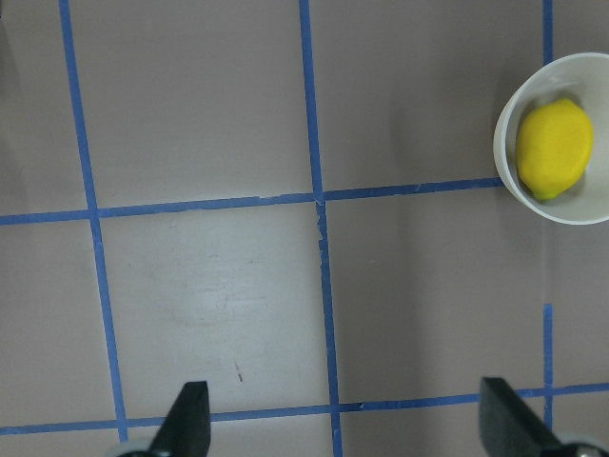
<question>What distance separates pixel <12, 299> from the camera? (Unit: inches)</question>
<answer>18.9 inches</answer>
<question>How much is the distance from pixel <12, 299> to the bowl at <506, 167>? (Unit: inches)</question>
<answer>20.7 inches</answer>
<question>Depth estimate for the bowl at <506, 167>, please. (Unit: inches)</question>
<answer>16.0 inches</answer>
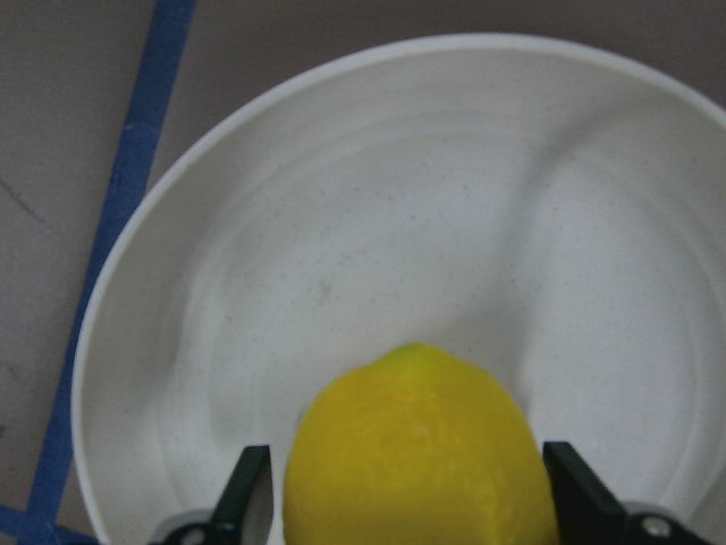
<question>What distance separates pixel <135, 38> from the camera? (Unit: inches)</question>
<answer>5.4 inches</answer>
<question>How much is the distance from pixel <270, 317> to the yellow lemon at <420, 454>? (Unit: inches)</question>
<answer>2.4 inches</answer>
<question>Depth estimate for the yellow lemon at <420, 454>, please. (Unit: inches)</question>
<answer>4.2 inches</answer>
